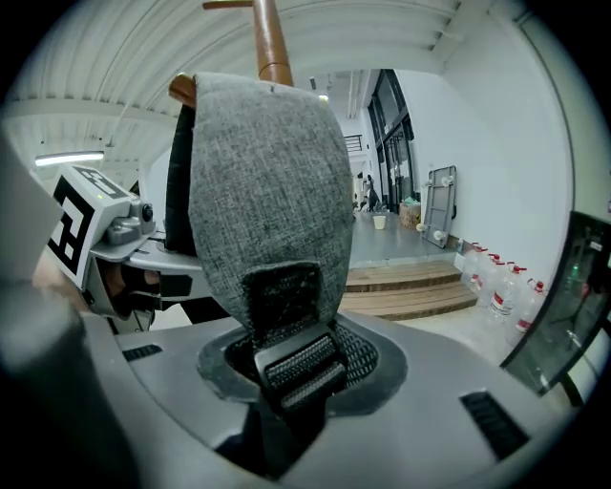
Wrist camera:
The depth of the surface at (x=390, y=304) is 1.20 m.
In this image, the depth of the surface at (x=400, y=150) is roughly 3.01 m.
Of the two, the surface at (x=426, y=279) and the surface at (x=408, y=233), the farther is the surface at (x=408, y=233).
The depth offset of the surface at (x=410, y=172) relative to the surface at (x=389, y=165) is -1.00 m.
